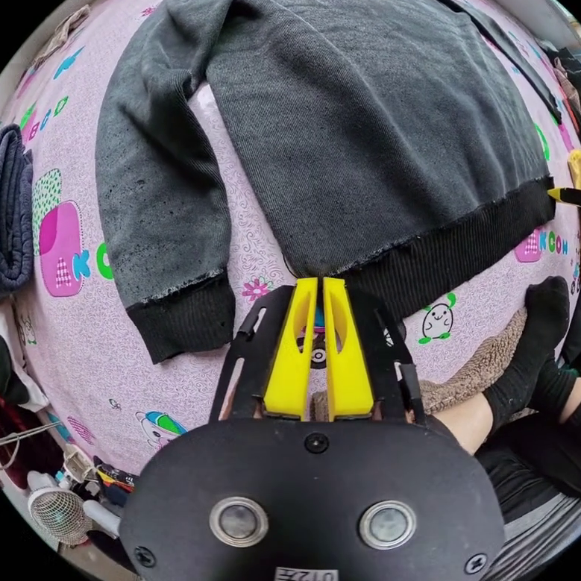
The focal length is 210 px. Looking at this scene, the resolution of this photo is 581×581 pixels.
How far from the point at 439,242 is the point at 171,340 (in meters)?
0.348

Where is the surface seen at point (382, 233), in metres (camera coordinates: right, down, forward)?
(0.098, -0.061, 0.206)

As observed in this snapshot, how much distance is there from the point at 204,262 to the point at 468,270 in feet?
1.100

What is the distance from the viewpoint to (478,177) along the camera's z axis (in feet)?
0.606

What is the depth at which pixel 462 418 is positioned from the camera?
208mm

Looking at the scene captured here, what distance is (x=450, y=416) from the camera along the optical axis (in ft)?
0.708

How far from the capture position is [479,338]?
256mm

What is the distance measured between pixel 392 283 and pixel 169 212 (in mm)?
265

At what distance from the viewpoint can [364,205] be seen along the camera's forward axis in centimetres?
20.0

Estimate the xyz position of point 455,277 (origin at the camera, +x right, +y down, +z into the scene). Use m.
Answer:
(0.217, -0.017, 0.222)

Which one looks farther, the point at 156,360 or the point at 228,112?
the point at 156,360

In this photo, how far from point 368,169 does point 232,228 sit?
0.161m

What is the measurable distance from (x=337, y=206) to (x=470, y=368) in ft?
1.095

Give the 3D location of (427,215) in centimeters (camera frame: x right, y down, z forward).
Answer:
(15.7, -8.7, 19.8)

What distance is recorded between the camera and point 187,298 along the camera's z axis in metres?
0.219

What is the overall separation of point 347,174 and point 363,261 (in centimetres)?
9.5

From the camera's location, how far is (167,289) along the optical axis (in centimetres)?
21.7

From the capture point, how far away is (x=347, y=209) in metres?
0.202

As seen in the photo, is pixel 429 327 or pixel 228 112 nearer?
pixel 228 112

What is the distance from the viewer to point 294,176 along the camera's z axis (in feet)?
0.641
